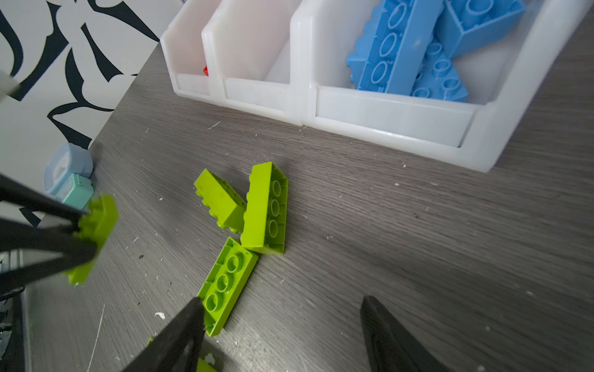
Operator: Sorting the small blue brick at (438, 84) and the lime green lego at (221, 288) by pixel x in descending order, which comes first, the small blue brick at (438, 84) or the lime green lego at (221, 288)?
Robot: The small blue brick.
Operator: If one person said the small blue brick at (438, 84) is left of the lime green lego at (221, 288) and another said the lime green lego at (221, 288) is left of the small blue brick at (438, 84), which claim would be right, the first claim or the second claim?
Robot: The second claim.
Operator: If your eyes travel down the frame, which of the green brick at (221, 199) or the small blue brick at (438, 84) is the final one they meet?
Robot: The green brick.
